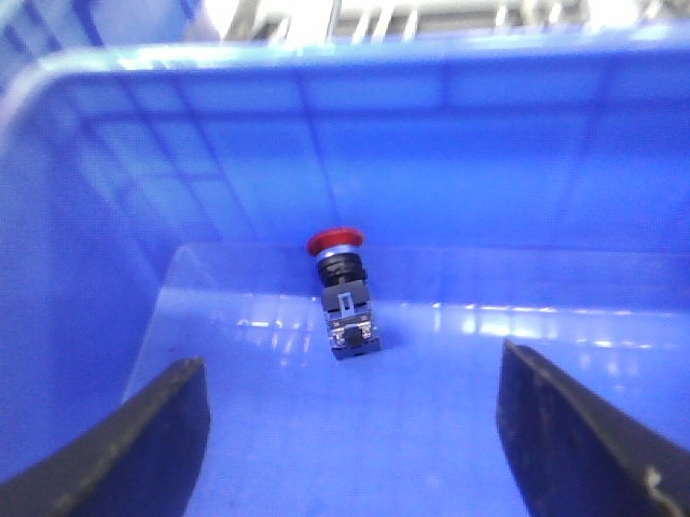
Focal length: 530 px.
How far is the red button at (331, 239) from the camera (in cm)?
35.0
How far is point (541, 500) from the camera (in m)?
0.096
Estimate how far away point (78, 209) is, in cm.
29.9
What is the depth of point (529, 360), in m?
0.104
